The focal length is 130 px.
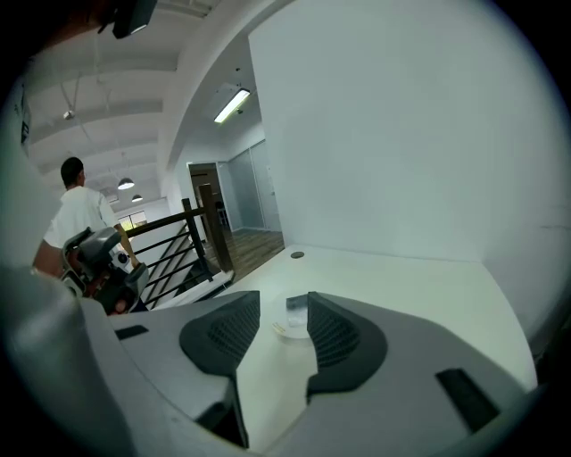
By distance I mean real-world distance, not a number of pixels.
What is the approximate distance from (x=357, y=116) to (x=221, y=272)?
214.2cm

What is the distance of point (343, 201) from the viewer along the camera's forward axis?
491 millimetres

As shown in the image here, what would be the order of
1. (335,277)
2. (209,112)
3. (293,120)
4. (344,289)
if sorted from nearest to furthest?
(344,289), (335,277), (293,120), (209,112)

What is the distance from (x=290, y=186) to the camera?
626 millimetres

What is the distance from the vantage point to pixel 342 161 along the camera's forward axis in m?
0.441

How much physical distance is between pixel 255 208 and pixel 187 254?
7.704ft

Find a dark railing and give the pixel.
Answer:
(177,236)

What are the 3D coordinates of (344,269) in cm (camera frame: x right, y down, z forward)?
(20.8, 15.1, 43.4)

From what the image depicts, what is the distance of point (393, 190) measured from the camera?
14.28 inches

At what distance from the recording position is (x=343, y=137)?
40.6cm

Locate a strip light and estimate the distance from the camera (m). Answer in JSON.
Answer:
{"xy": [231, 105], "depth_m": 2.096}

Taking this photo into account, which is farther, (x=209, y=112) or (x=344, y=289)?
(x=209, y=112)

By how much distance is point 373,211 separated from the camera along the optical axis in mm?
429

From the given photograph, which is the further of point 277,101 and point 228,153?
point 228,153

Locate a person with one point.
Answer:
(77, 210)

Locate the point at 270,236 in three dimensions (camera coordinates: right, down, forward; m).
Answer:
(-0.388, 0.289, 3.468)

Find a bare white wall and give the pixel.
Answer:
[402, 134]

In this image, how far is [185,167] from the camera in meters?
3.250

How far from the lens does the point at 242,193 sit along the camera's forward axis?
13.974ft

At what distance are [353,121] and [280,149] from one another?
0.344m

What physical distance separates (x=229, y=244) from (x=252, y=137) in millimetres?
2984
